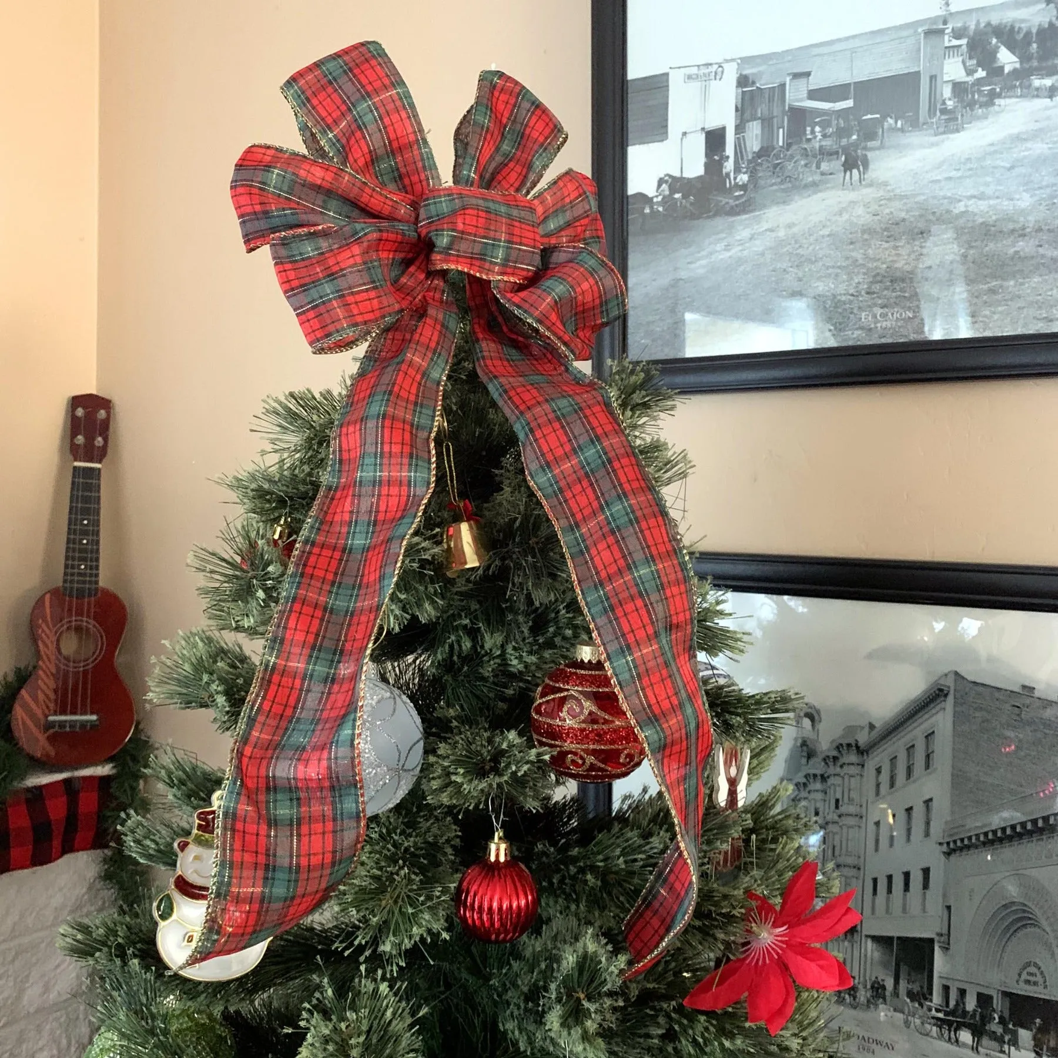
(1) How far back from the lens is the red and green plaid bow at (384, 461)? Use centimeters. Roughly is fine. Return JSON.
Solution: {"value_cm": 78}
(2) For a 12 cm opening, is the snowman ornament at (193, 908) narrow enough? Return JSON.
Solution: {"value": true}
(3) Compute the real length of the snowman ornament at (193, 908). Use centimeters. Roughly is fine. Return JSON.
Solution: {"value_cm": 11}
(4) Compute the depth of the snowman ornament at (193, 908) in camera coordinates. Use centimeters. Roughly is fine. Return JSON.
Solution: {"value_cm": 85}
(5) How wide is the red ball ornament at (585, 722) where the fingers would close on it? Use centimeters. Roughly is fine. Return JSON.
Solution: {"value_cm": 8}
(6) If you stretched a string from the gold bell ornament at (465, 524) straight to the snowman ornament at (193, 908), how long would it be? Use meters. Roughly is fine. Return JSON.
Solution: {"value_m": 0.30}
